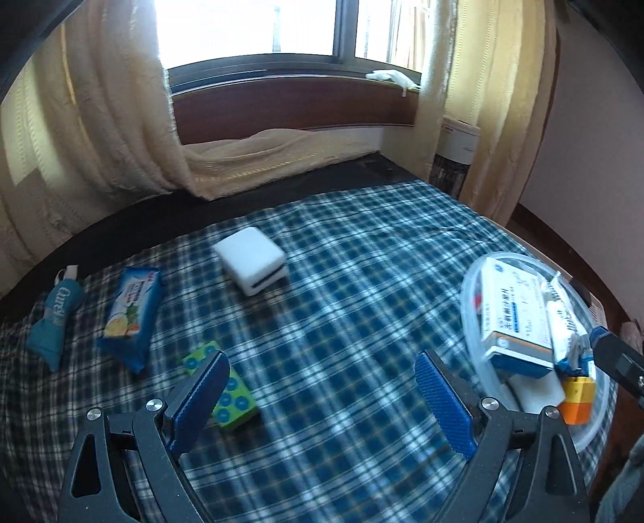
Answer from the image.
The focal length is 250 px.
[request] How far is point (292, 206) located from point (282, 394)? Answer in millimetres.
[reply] Straight line: 236 millimetres.
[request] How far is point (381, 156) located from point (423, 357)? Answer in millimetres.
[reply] Straight line: 481 millimetres.
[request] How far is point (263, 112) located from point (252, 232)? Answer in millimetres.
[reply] Straight line: 272 millimetres.
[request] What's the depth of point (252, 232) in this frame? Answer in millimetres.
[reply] Roughly 227 millimetres.
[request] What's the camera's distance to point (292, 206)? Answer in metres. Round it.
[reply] Its depth is about 0.31 metres.
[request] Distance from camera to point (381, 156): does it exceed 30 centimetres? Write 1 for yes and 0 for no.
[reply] 1
